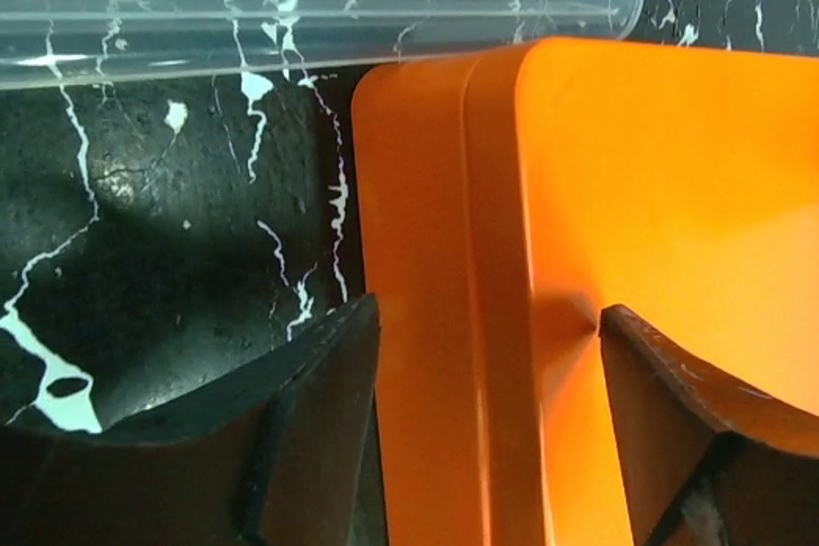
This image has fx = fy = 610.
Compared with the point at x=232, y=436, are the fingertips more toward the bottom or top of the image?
top
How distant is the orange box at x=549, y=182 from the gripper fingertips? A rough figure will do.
4 cm
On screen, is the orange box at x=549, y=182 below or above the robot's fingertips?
above
